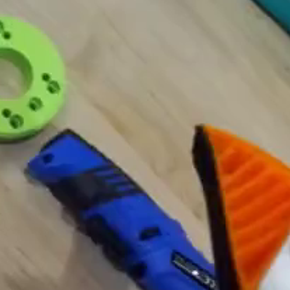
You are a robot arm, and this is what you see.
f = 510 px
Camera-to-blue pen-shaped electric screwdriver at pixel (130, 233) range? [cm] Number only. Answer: 34.0
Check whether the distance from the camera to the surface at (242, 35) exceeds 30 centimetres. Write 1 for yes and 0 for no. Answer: 1
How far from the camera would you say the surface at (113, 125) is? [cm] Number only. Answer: 39.6
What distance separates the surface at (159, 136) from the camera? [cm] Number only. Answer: 41.4
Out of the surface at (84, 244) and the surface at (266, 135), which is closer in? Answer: surface at (84, 244)
